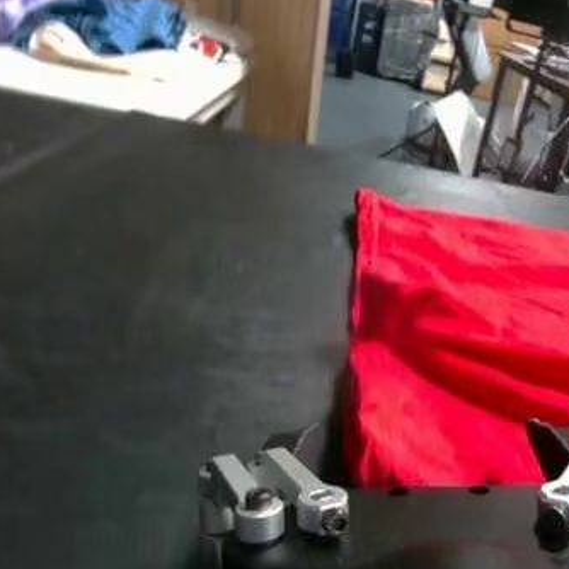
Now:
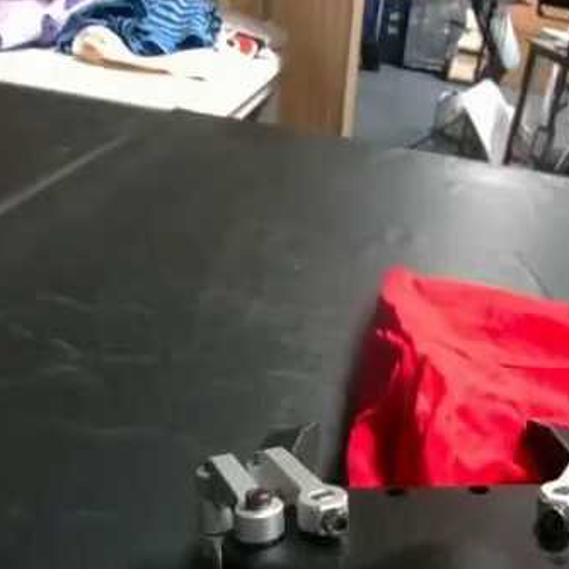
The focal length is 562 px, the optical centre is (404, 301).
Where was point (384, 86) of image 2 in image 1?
[357, 94]
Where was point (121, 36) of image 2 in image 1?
[80, 35]
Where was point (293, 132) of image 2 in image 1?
[256, 136]
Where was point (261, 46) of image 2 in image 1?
[226, 50]
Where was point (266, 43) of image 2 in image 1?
[231, 47]
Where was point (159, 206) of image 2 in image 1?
[106, 207]
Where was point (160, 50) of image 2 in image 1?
[120, 50]
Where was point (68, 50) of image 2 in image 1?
[25, 46]
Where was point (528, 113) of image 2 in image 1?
[499, 125]
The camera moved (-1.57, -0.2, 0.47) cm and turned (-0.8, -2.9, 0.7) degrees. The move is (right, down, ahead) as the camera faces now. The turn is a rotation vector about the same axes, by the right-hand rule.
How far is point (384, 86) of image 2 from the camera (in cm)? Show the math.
Same point in image 1: (357, 94)
Lens distortion: small
Without the rotation = (357, 94) rotated by (0.8, 2.9, -0.7) degrees = (383, 86)
Disparity in x = 383 − 384 = -1 px, too small to triangulate
Depth by eye ≈ 486.4 cm
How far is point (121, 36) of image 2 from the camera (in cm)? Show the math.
Same point in image 1: (80, 35)
Lens distortion: small
Without the rotation = (80, 35) rotated by (0.8, 2.9, -0.7) degrees = (112, 37)
Disparity in x = 112 − 121 = -9 px, too small to triangulate
Depth by eye ≈ 71.5 cm
